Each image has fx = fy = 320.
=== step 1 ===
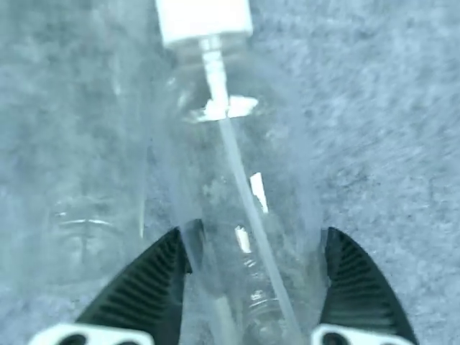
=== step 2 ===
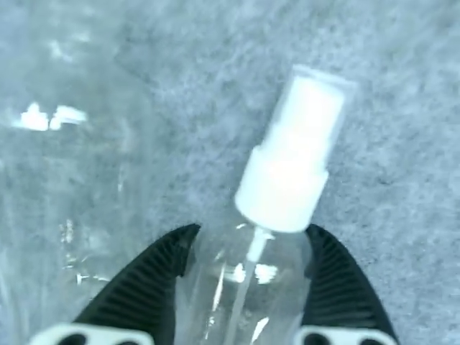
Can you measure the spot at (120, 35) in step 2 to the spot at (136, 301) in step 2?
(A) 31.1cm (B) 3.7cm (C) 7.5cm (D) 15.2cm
C

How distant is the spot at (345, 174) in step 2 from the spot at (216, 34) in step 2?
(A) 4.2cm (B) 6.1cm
B

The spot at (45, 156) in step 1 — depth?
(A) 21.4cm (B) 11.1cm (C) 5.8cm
B

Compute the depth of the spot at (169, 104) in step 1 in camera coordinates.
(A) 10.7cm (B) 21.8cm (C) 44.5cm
A

